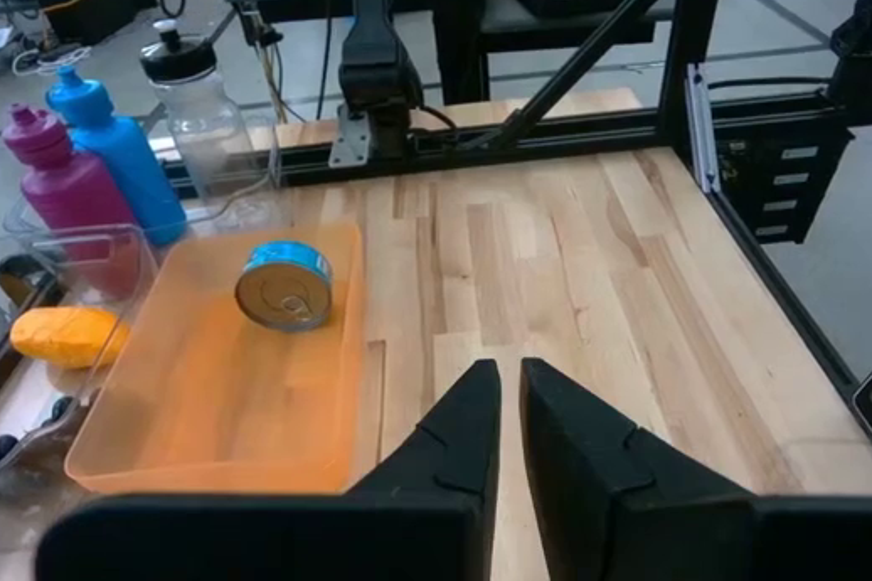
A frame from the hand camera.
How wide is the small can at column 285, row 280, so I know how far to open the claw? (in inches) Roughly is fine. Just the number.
3
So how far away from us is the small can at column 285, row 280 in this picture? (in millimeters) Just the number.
481
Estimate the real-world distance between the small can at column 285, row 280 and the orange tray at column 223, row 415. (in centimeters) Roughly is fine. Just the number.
13
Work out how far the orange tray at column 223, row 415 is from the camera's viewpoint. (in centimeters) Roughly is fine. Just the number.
46
